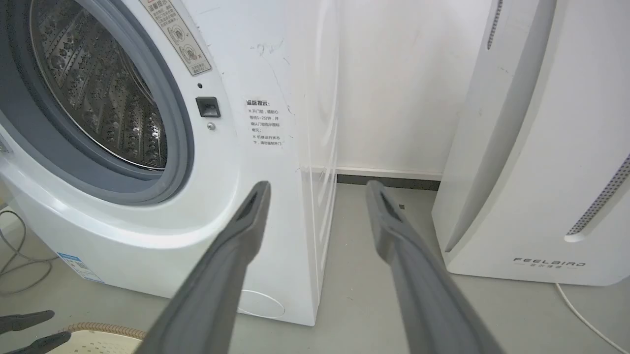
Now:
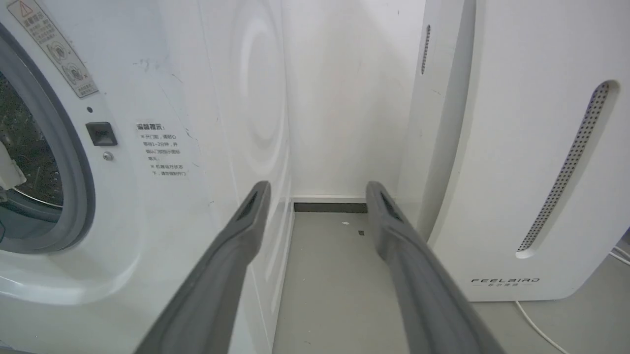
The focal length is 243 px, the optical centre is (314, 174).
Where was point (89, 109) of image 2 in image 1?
[200, 85]
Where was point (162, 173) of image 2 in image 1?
[261, 142]
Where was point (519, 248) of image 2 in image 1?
[569, 231]
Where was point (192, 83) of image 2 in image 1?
[294, 65]
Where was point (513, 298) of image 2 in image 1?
[554, 280]
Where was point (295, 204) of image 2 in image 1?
[338, 176]
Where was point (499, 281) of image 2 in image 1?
[542, 262]
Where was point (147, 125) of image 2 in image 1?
[255, 101]
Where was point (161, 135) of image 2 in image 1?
[266, 111]
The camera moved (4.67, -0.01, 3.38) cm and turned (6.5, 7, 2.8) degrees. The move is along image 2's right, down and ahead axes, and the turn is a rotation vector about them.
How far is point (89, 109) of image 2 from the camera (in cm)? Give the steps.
Match in image 1: (200, 85)
Lens distortion: too large to triangulate
Depth by eye ~ 20.6 cm
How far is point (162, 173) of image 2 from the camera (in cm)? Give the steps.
Match in image 1: (261, 142)
Lens distortion: small
Corrected for the turn = (261, 142) rotated by (-6.5, -7, -2.8) degrees = (229, 173)
Disparity in x = 229 - 162 = 67 px
Pixels from centre = 229 - 314 = -85 px
Depth = (focal length * move right - pixels from centre * move ahead) / disparity = (243 * 4.67 - (-85) * 3.38) / 67 = (1134.81 - (-287.3)) / 67 = 1422.11 / 67 = 21.2 cm
